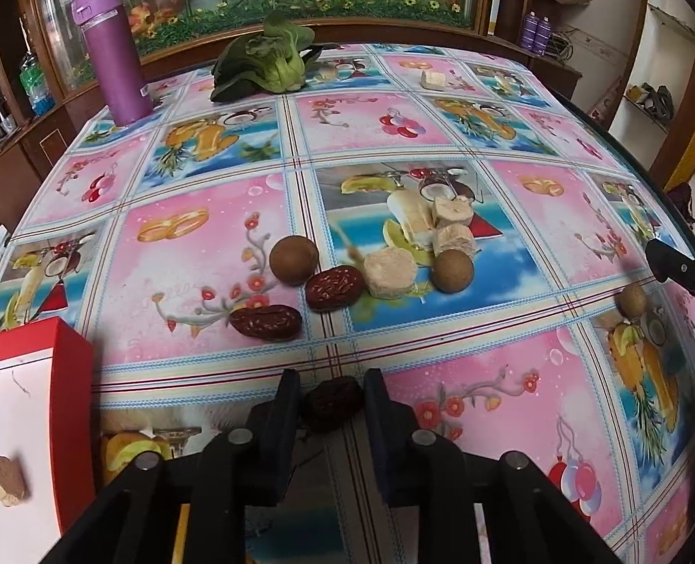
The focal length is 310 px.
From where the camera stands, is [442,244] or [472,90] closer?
[442,244]

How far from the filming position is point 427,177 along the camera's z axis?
0.685 feet

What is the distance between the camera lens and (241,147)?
0.231 m

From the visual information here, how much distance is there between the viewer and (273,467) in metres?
0.068

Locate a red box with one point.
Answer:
[5,423]

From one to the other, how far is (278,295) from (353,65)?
0.382 m

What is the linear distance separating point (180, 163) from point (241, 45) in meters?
0.141

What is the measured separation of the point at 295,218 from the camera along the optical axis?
7.12 inches

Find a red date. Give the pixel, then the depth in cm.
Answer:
(331,404), 11.2 cm

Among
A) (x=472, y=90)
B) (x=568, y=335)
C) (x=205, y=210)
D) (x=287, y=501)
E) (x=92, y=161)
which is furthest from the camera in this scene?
(x=472, y=90)

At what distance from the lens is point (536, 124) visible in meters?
0.307

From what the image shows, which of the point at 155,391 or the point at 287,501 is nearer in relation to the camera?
the point at 287,501

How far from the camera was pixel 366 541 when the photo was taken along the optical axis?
3.40 inches

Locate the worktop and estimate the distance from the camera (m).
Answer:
(484, 383), 0.126 m

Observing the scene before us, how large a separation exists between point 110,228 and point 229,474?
8.25 inches

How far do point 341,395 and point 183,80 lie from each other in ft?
1.699

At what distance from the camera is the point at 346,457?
0.351 feet

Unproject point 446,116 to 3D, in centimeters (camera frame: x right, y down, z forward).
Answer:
(10.3, -17.2, 27.7)

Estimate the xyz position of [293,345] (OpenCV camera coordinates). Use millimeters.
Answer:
(-24, 28, 135)

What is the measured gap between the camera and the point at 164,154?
0.767ft
